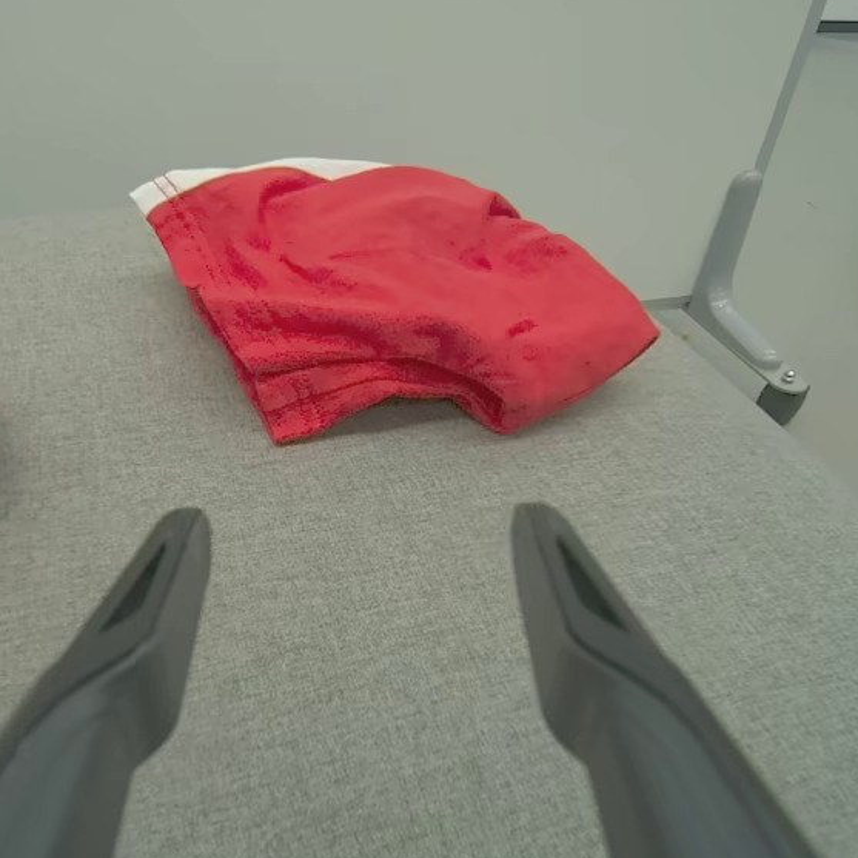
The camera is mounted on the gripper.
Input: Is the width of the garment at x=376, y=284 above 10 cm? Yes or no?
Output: Yes
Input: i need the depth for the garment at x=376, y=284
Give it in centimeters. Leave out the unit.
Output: 26.7
